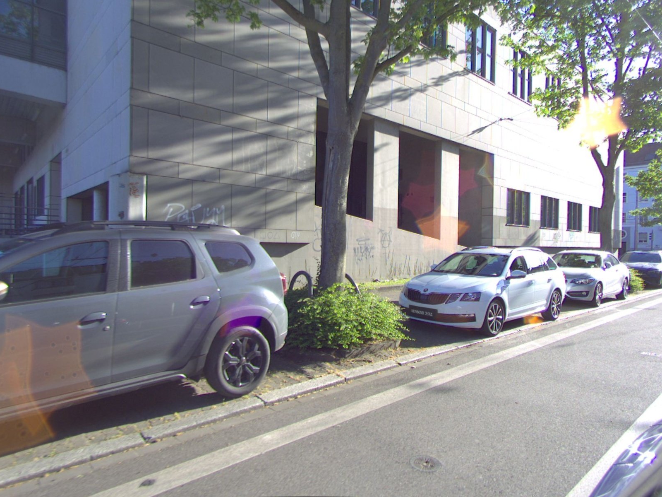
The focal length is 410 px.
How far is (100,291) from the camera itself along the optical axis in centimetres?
311

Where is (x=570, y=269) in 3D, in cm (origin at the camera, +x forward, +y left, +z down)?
(1130, -636, 55)

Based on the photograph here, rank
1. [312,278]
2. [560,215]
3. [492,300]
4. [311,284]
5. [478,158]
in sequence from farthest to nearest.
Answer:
1. [560,215]
2. [478,158]
3. [492,300]
4. [311,284]
5. [312,278]

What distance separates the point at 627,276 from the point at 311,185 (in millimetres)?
12857

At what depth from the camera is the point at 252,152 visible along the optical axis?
9.89m

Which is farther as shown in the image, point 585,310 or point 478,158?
point 478,158

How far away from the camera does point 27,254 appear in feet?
9.25

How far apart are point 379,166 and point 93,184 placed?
830 centimetres

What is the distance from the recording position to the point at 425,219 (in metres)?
21.4

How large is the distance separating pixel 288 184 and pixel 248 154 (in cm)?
137

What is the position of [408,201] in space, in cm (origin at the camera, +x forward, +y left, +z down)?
(2207, -412, -239)

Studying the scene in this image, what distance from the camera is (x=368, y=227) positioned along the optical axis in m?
13.1

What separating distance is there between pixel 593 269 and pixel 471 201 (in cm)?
870

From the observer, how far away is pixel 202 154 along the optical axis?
9010mm

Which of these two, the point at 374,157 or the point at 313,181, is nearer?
the point at 374,157

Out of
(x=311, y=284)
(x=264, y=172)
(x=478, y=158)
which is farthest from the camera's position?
(x=478, y=158)

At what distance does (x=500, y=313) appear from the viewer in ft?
23.4

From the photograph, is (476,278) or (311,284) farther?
(476,278)

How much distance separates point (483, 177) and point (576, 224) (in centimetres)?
1072

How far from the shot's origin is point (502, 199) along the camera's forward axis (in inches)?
743

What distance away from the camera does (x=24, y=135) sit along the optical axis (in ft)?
60.1

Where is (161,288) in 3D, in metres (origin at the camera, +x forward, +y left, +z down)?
(3.44, 1.45, 0.32)

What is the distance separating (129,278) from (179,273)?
487 mm
